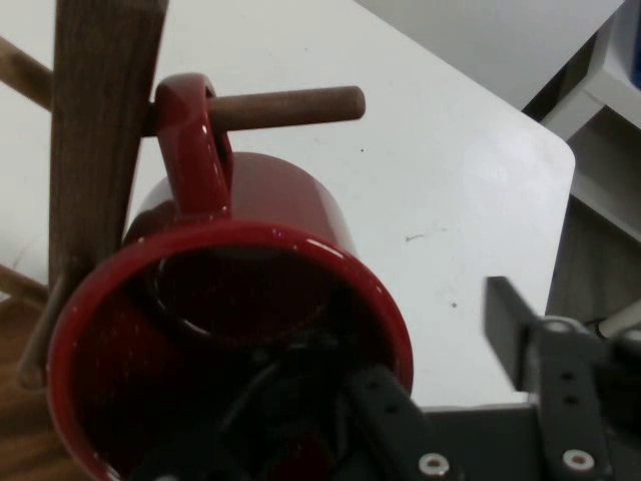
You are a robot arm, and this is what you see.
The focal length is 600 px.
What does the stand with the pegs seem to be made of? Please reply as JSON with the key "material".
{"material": "wood"}
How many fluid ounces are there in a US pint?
There are 16 US fluid ounces in a US pint.
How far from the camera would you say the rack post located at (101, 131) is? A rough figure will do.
It's roughly 16 cm from the lens.
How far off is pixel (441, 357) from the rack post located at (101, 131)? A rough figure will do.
The distance is about 39 cm.
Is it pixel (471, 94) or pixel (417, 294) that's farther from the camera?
That's pixel (471, 94).
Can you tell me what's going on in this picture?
A shiny red mug hangs by its handle from a wooden peg on a stand, with a dark robotic gripper close to it.
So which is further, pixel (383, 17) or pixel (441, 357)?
Pixel (383, 17) is farther.
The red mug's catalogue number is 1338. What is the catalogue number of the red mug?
1338
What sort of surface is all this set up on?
A white tabletop
